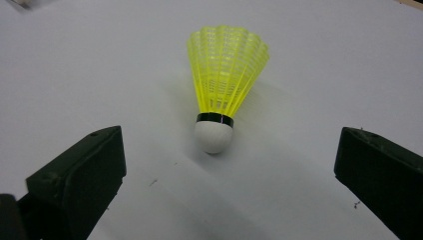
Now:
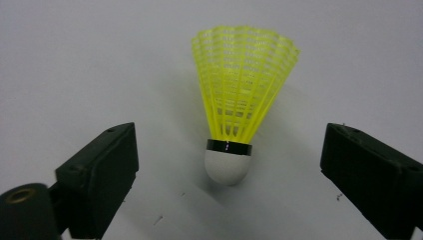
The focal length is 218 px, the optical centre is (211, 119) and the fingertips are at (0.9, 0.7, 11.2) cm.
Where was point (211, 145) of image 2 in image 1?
[200, 118]
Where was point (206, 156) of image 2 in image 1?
[195, 128]
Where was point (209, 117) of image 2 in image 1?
[198, 97]
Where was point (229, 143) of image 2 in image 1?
[213, 114]
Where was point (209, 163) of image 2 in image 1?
[197, 132]
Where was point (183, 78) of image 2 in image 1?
[181, 78]
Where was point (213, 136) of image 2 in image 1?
[201, 110]
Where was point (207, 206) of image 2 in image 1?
[195, 173]
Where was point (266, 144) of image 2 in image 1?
[249, 127]
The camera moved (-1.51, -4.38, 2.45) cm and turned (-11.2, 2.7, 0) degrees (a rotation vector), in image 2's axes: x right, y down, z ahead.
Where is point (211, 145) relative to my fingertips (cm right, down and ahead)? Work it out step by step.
Match in image 1: (200, 118)
Lens distortion: small
With the camera's turn undone = (200, 118) rotated by (11.2, -2.7, 0) degrees = (189, 75)
Disparity in y = 75 - 145 = -70 px
Pixels from centre = 75 - 119 = -44 px
Depth = (focal length × move down - pixels from centre × move ahead) / disparity = (218 × (-4.38) - (-44) × 2.45) / (-70) = (-954.84 - (-107.8)) / (-70) = -847.04 / (-70) = 12.1 cm
Right of the camera = (x - centre x) × depth / focal length = (211 - 211) × 12.1 / 218 = 0.0 cm
Down from the camera = (y - centre y) × depth / focal length = (145 - 119) × 12.1 / 218 = 1.4 cm
Offset = (right, down, depth) - fingertips = (0.0, 1.4, 12.1) - (0.9, 0.7, 11.2) = (-0.9, 0.7, 0.9) cm
Between the fingers? maybe
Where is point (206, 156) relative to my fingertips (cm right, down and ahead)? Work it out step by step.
Match in image 1: (195, 128)
Lens distortion: small
With the camera's turn undone = (195, 128) rotated by (11.2, -2.7, 0) degrees = (184, 85)
Disparity in y = 85 - 156 = -71 px
Pixels from centre = 85 - 119 = -34 px
Depth = (focal length × move down - pixels from centre × move ahead) / disparity = (218 × (-4.38) - (-34) × 2.45) / (-71) = (-954.84 - (-83.3)) / (-71) = -871.54 / (-71) = 12.3 cm
Right of the camera = (x - centre x) × depth / focal length = (206 - 211) × 12.3 / 218 = -0.3 cm
Down from the camera = (y - centre y) × depth / focal length = (156 - 119) × 12.3 / 218 = 2.1 cm
Offset = (right, down, depth) - fingertips = (-0.3, 2.1, 12.3) - (0.9, 0.7, 11.2) = (-1.2, 1.4, 1.1) cm
Between the fingers? maybe
